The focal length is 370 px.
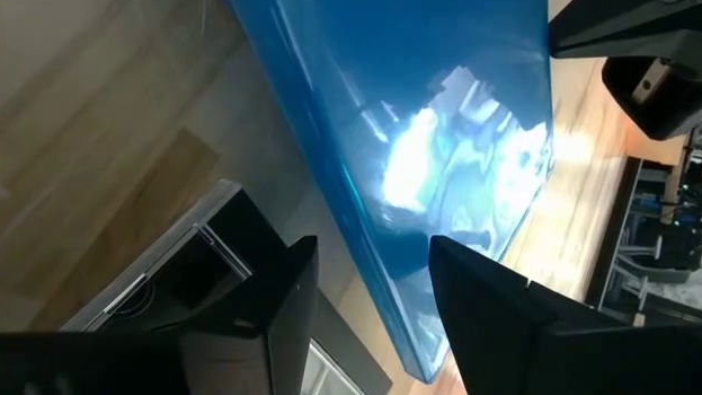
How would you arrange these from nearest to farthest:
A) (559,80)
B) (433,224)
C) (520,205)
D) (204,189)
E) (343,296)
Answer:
(204,189), (433,224), (343,296), (520,205), (559,80)

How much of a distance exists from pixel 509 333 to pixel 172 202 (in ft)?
0.258

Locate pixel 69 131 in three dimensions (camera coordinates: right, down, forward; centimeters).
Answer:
(-5.6, -1.3, 7.1)

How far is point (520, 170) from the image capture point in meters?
0.160

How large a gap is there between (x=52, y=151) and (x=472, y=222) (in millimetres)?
122

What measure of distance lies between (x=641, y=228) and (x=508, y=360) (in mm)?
4740

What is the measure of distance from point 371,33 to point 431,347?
98 millimetres

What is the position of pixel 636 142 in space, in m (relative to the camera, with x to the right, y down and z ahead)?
(0.459, -0.088, 0.589)

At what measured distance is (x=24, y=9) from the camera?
6.4 cm

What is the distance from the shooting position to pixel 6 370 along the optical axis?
0.033m

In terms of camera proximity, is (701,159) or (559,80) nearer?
(559,80)

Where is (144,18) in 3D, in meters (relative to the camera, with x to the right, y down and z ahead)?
(-0.045, -0.039, 0.077)

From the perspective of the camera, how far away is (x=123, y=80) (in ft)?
0.251

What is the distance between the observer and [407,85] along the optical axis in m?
0.100

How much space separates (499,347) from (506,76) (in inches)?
4.16

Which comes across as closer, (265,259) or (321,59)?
(321,59)

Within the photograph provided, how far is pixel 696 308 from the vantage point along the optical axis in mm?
3842

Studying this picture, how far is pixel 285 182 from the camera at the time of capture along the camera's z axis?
11.3 cm

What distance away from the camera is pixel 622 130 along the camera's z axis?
56.3cm

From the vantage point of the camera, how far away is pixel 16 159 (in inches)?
2.62

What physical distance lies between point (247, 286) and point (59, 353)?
0.133 ft

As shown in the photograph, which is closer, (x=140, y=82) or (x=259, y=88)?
(x=140, y=82)

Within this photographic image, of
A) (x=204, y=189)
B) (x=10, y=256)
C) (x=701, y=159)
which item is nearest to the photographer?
(x=10, y=256)
